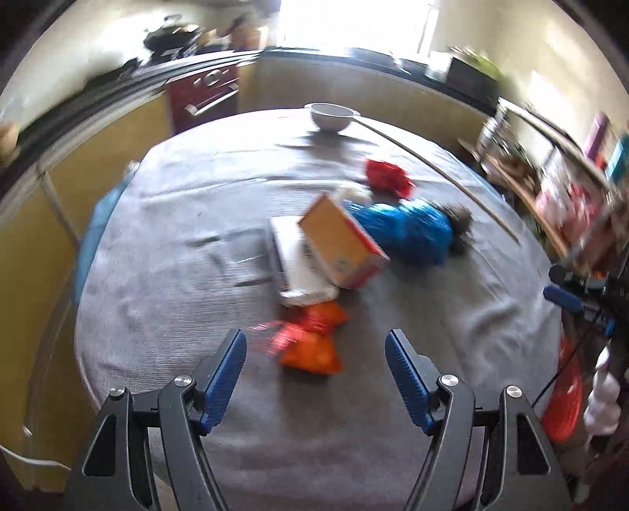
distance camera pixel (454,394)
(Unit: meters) 0.064 m from the camera.
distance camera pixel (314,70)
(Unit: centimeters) The camera is 107.6 cm from pixel (314,70).
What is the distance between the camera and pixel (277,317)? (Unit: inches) Roughly 8.5 in.
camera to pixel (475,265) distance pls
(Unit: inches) Estimated at 11.6 in.
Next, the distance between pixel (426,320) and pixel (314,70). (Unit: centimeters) 151.1 cm
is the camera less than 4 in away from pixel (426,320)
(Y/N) N
